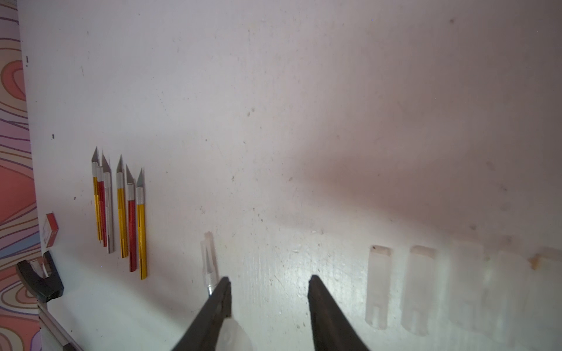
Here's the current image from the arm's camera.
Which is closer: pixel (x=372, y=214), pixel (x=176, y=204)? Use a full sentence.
Depth-wise, of pixel (x=372, y=214) and pixel (x=176, y=204), the nearer is pixel (x=372, y=214).
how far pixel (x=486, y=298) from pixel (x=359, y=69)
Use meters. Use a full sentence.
Taking depth into account, pixel (x=486, y=298) and pixel (x=359, y=69) are 0.140 m apart.
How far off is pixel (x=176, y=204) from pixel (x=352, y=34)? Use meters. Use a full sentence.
Pixel (x=176, y=204) lies at a distance from pixel (x=352, y=34) of about 0.221 m.
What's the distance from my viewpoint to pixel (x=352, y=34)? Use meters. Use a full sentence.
The estimated depth of pixel (x=352, y=34) from the camera is 0.127 m.
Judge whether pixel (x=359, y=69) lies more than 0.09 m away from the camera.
yes
